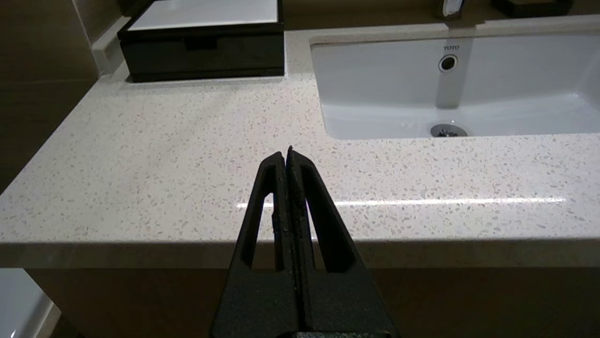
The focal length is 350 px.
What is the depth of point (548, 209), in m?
0.28
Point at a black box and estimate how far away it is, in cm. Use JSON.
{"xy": [233, 49], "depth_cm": 46.1}
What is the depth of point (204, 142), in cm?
38.0
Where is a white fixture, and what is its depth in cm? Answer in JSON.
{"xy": [517, 87], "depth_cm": 62.7}
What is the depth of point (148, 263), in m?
0.30
